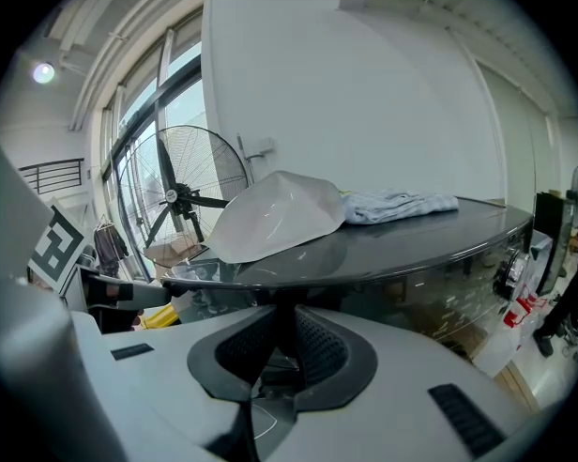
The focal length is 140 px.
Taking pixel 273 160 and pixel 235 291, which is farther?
pixel 273 160

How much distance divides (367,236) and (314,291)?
0.087 m

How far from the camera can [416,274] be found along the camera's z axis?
82 mm

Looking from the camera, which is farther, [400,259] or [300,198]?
[300,198]

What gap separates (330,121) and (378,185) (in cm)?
43.5

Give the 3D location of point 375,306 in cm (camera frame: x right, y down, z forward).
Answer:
(6.8, 5.9, 9.3)

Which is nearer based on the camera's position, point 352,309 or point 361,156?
point 352,309

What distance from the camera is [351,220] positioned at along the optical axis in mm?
185

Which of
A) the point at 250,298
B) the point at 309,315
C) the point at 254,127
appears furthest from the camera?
the point at 254,127

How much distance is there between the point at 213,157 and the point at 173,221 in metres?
1.210

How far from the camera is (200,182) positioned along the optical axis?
71.3 centimetres

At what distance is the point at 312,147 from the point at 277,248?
73.9 centimetres

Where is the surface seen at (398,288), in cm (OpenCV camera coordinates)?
(8.3, 4.3, 8.7)

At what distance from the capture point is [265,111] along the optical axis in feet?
2.239

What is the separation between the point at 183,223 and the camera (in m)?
1.333

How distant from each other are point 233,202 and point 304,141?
29.33 inches

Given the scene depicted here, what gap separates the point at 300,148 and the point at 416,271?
0.798 metres

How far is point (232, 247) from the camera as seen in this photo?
0.450 feet

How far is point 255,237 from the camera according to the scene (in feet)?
0.485

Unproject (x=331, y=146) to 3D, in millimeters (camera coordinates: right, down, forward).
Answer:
(228, -458, 686)

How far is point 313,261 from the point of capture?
0.124 metres

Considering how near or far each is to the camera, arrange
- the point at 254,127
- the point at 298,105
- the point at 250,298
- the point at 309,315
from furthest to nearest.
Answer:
the point at 254,127 > the point at 298,105 > the point at 250,298 > the point at 309,315

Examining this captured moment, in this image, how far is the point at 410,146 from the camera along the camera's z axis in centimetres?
59.5
